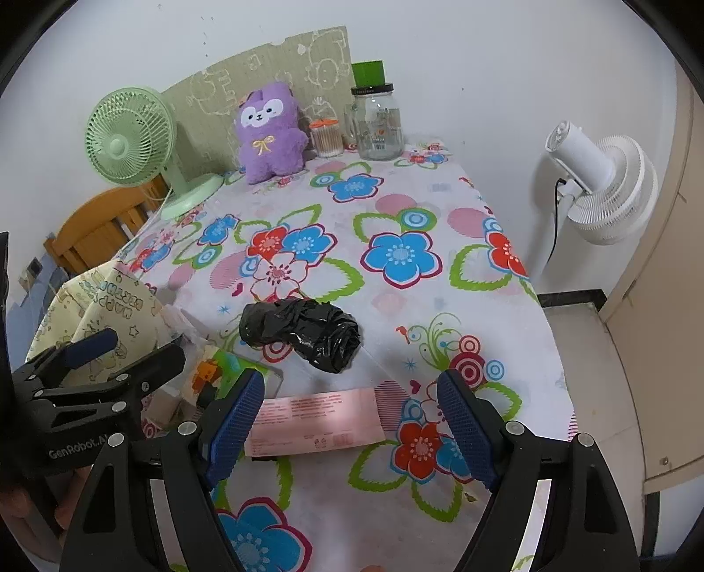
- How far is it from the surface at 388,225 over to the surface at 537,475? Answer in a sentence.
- Taking depth into account, the surface at 388,225 and the surface at 537,475 are 0.292 m apart.
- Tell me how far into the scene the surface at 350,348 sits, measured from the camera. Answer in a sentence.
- The estimated depth of the surface at 350,348 from the camera is 0.191 m.
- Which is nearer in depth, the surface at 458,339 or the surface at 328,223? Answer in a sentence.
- Of the surface at 458,339 and the surface at 328,223, the one in front from the camera's view is the surface at 458,339.
